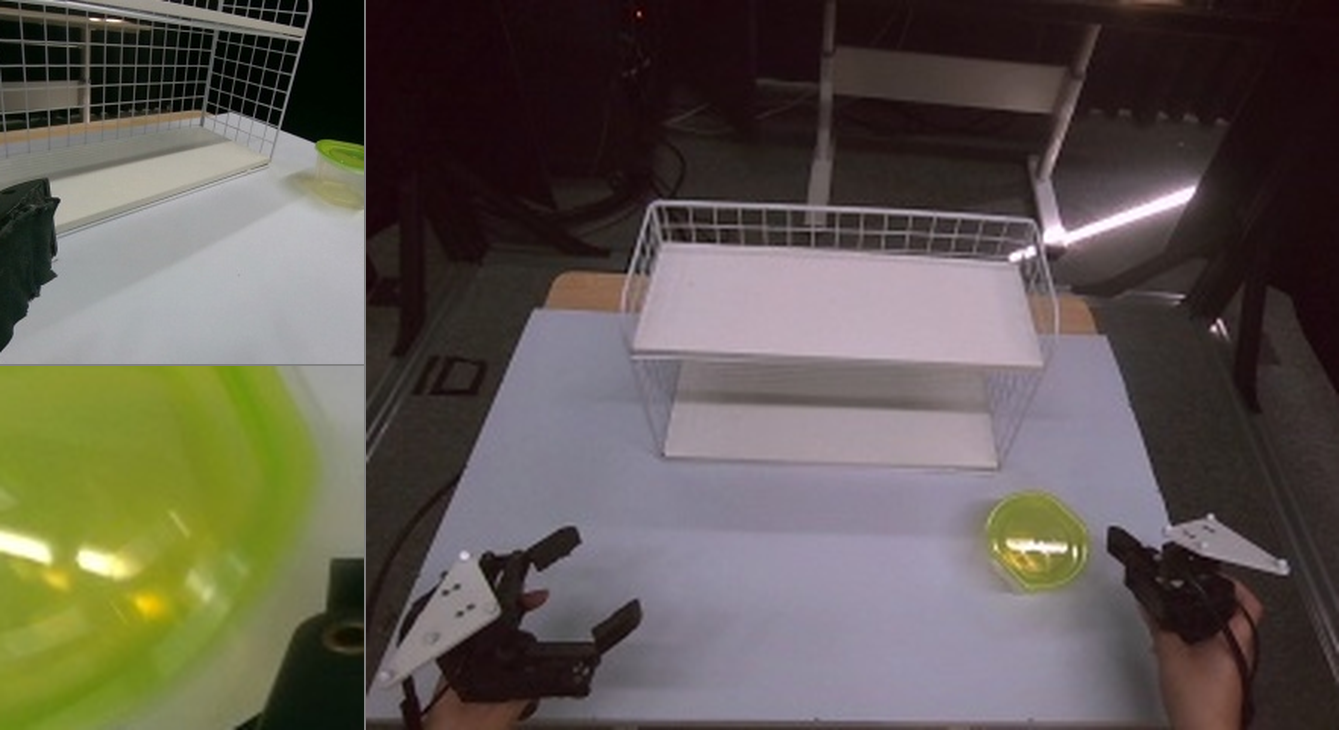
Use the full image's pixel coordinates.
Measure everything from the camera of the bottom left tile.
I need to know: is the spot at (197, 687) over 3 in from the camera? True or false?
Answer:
true
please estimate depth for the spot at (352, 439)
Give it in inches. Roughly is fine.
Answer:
Depth: 8 in.
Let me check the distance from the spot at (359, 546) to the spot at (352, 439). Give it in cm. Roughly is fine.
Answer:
approx 3 cm
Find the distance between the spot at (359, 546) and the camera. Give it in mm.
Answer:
Around 181 mm.
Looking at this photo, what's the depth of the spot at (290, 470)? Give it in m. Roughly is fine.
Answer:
That's 0.20 m.
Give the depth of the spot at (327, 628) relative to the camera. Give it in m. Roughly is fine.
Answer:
Roughly 0.08 m.
